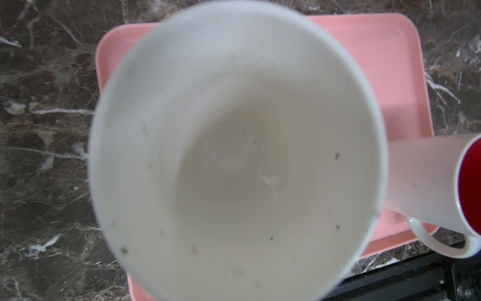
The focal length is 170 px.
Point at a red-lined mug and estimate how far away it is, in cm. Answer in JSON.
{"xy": [435, 165], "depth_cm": 14.8}
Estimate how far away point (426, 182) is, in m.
0.151
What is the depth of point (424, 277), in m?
0.227
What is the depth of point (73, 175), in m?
0.165
